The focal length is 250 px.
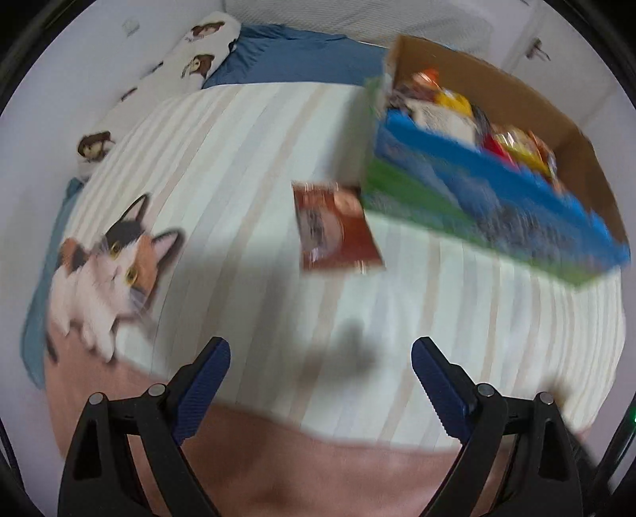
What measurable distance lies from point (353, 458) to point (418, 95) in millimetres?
375

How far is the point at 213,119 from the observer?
220 millimetres

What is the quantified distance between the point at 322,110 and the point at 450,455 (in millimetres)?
388

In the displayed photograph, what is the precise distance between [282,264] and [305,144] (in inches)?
4.86

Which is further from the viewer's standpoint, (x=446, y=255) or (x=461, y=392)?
(x=446, y=255)

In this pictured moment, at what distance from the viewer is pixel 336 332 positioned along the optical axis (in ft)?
0.601

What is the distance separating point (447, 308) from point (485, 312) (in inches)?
1.86

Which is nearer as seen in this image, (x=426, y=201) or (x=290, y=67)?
(x=426, y=201)

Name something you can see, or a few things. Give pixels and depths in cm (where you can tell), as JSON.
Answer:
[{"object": "bear-print pillow", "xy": [175, 68]}, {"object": "striped bedspread", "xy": [247, 167], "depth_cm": 20.7}, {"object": "cardboard box", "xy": [493, 207], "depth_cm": 15.2}, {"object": "brown-red snack packet", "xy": [336, 227], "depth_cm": 20.1}]

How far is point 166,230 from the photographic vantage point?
180 millimetres

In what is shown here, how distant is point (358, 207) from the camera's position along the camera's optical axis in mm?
211

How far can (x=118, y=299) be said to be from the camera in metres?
0.153

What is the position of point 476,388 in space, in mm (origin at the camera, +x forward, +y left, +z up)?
(65, -56, -43)

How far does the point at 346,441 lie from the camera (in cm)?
16.3

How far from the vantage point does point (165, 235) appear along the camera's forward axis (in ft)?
0.582

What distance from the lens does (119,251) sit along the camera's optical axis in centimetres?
16.8

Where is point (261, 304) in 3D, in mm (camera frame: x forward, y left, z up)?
(183, 43, -29)

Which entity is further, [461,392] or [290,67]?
[290,67]
